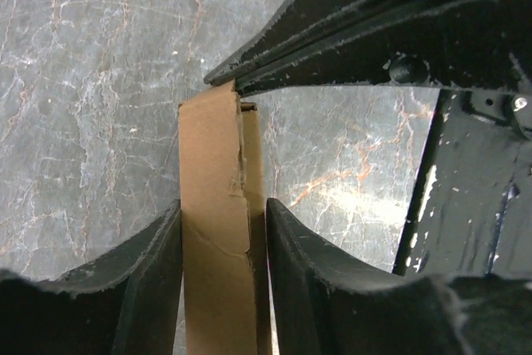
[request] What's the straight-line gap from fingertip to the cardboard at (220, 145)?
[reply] 38mm
